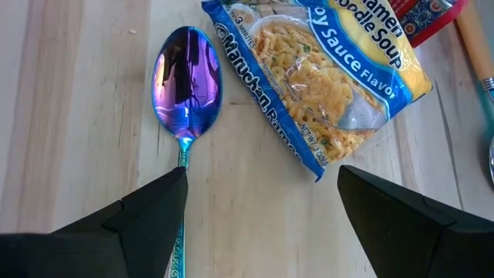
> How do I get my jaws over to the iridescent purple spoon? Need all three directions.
44 millimetres to the left, then 32 millimetres up, then 50 millimetres forward.
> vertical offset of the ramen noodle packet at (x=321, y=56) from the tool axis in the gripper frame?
48 millimetres up.
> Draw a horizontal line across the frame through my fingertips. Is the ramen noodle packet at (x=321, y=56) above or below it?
Above.
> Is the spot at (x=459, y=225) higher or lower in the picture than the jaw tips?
Lower.
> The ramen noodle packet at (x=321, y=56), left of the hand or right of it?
Right.
